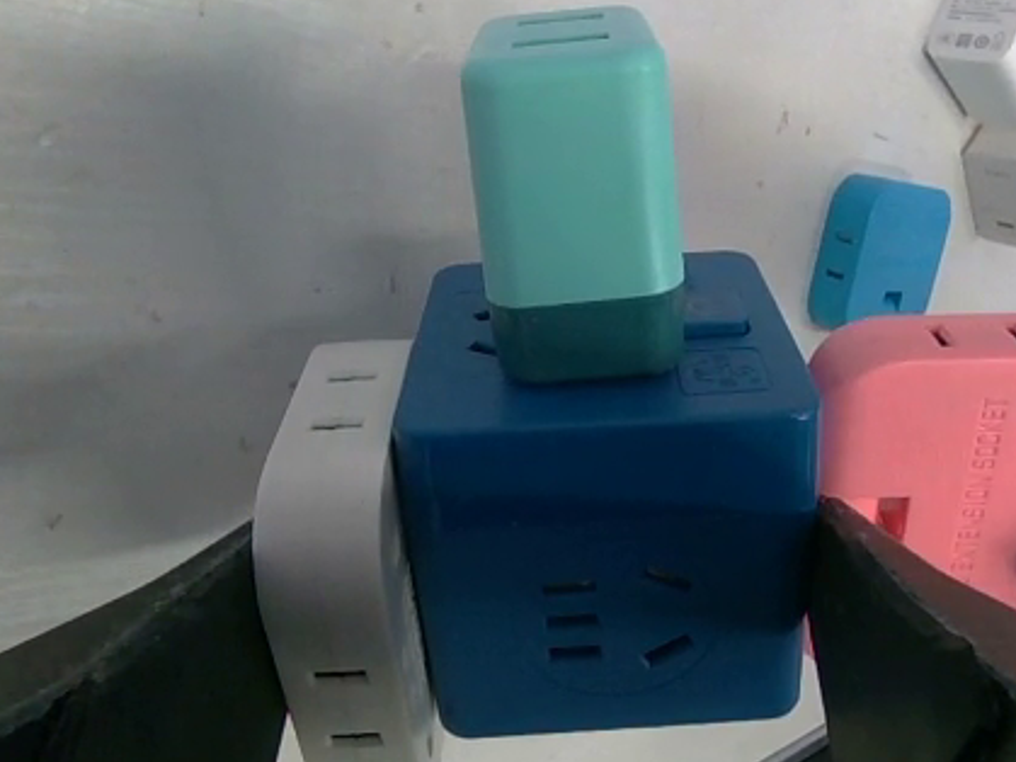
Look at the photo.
Along the image's horizontal, which way should someone push the white adapter @ <330, 561> to move it toward the teal plug @ <566, 93>, left or right?
right
Suppose a robot must pull the white adapter @ <330, 561>, not push it, so it ends up further off-centre in the image. Which side of the white adapter @ <330, 561> should the gripper hold, left or right?
left
